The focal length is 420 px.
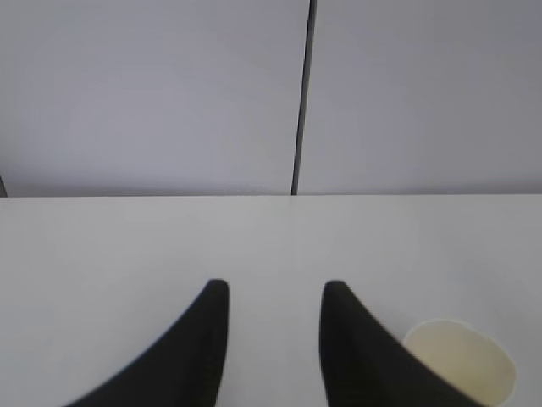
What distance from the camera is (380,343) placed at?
0.085m

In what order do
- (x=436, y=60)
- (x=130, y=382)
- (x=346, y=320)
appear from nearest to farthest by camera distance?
(x=130, y=382), (x=346, y=320), (x=436, y=60)

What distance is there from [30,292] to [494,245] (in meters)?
0.520

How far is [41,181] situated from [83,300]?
0.745ft

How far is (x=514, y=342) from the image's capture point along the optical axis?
0.396 metres

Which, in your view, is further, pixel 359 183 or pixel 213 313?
pixel 359 183

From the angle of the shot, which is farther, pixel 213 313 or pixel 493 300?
pixel 493 300

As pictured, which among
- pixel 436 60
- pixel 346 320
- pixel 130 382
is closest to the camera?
pixel 130 382

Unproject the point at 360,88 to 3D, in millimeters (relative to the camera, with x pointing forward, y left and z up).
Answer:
(508, -109, 123)

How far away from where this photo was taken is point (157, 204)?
0.548 metres

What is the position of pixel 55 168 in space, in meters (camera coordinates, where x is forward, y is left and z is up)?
(0.549, 0.282, 0.028)

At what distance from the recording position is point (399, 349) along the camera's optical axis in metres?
0.084

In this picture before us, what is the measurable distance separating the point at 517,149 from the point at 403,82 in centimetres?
20.8

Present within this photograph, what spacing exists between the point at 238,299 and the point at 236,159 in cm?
20.1

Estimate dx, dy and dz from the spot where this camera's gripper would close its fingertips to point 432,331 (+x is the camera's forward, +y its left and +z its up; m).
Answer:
(0.187, -0.116, -0.072)

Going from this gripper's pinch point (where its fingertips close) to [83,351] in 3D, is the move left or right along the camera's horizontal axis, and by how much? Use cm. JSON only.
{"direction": "left", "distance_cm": 16.5}

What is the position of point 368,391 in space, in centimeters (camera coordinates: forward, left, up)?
(7.2, -1.7, -3.4)

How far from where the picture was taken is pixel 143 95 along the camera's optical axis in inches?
19.64

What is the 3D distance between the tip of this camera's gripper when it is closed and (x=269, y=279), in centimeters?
33.4

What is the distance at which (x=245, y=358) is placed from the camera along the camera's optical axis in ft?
1.208

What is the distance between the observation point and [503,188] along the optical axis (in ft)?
2.023

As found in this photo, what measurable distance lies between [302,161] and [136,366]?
1.619 feet

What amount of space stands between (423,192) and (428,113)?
0.413 ft

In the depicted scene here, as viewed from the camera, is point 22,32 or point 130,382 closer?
point 130,382

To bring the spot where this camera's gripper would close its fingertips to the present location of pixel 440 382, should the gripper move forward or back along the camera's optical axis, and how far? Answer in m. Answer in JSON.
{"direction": "back", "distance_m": 0.047}

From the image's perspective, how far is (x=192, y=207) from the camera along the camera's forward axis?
54.7cm

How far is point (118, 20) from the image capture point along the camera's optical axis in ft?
1.475
